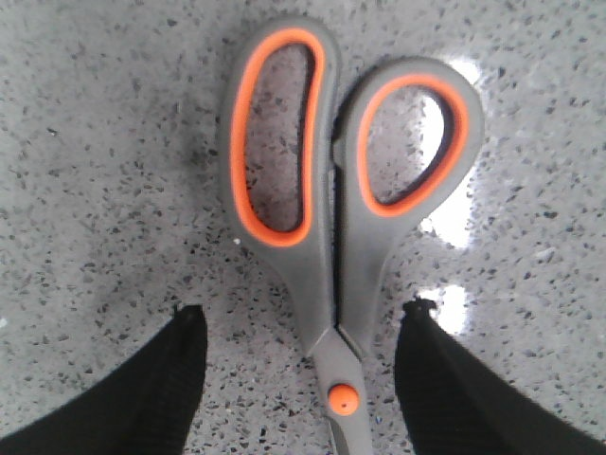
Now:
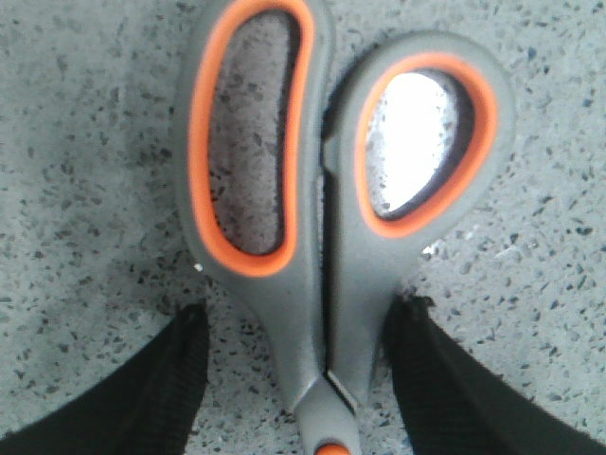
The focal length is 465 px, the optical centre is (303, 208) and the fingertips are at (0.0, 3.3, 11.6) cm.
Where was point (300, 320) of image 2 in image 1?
[315, 282]
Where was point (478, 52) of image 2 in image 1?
[452, 73]
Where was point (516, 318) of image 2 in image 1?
[495, 286]
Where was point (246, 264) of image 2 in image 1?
[274, 239]
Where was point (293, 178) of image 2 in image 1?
[309, 171]
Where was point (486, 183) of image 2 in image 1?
[462, 174]
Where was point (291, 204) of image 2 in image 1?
[307, 191]
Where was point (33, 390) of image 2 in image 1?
[109, 336]
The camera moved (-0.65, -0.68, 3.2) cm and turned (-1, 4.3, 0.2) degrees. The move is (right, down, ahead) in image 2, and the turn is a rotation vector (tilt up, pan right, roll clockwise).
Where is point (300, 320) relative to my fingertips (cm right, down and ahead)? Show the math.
In image 1: (315, 282)
Lens distortion: small
With the camera's turn undone = (315, 282) rotated by (1, -4.3, -0.2) degrees = (280, 274)
Parallax in y = 274 − 320 = -46 px
Pixels from centre = 274 − 208 = 66 px
Depth = (focal length × move down − pixels from centre × move ahead) ÷ parallax = (465 × (-0.68) − 66 × 3.2) ÷ (-46) = (-316.2 − 211.2) ÷ (-46) = -527.4 ÷ (-46) = 11.5 cm
Right of the camera = (x − centre x) × depth ÷ focal length = (300 − 303) × 11.5 ÷ 465 = -0.1 cm
Down from the camera = (y − centre y) × depth ÷ focal length = (320 − 208) × 11.5 ÷ 465 = 2.8 cm
From the fingertips = (right, down, depth) − fingertips = (-0.1, 2.8, 11.5) − (0.0, 3.3, 11.6) = (-0.1, -0.5, -0.1) cm
Would closing now pinch that exact spot? yes
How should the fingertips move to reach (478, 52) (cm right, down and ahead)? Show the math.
In image 1: (452, 73)
Lens distortion: small
With the camera's turn undone = (452, 73) rotated by (1, -4.3, -0.2) degrees = (415, 67)
Parallax in x = 415 − 478 = -63 px
Pixels from centre = 415 − 303 = 112 px
Depth = (focal length × move right − pixels from centre × move ahead) ÷ parallax = (465 × (-0.65) − 112 × 3.2) ÷ (-63) = (-302.25 − 358.4) ÷ (-63) = -660.65 ÷ (-63) = 10.5 cm
Right of the camera = (x − centre x) × depth ÷ focal length = (478 − 303) × 10.5 ÷ 465 = 4.0 cm
Down from the camera = (y − centre y) × depth ÷ focal length = (52 − 208) × 10.5 ÷ 465 = -3.5 cm
From the fingertips = (right, down, depth) − fingertips = (4.0, -3.5, 10.5) − (0.0, 3.3, 11.6) = (4.0, -6.8, -1.1) cm
Would closing now pinch that exact spot? no
